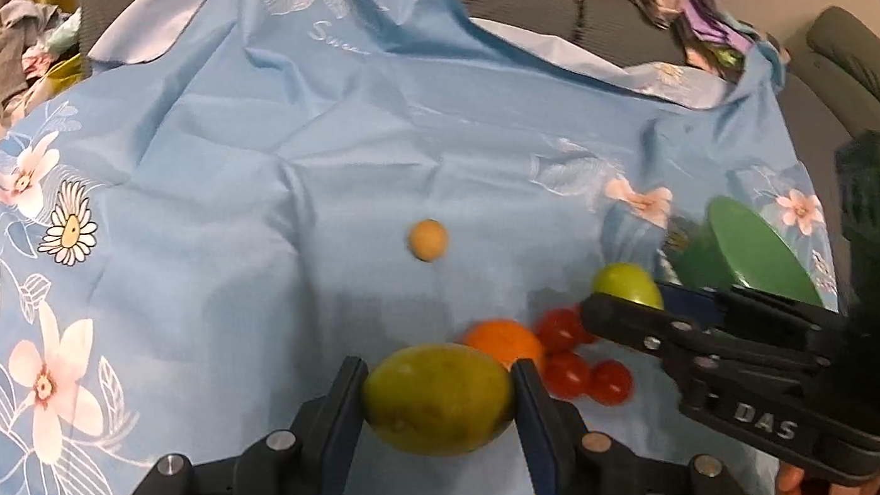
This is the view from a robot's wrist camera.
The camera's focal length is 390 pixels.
With the camera unmoved, the horizontal direction the blue cloth at (x=171, y=264) must move in to be centred is right.
Toward the yellow fruit at (x=434, y=400), the green bowl at (x=762, y=266) must move in the image in this vertical direction: down.
Distance to the camera of the yellow fruit at (x=434, y=400), compared with the green bowl at (x=762, y=266): closer.
To get the blue cloth at (x=171, y=264) to the position of the yellow fruit at (x=434, y=400), move it in camera terms 15.5 centimeters to the right, 3.9 centimeters down and 8.3 centimeters back.
direction to move the small tan round fruit at (x=427, y=238) to reach the green bowl at (x=762, y=266), left or right: right
toward the small tan round fruit at (x=427, y=238), the camera-relative depth direction for the yellow fruit at (x=434, y=400): farther
Looking at the image, the small tan round fruit at (x=427, y=238) is positioned relative to the yellow fruit at (x=434, y=400) in this vertical direction: up.
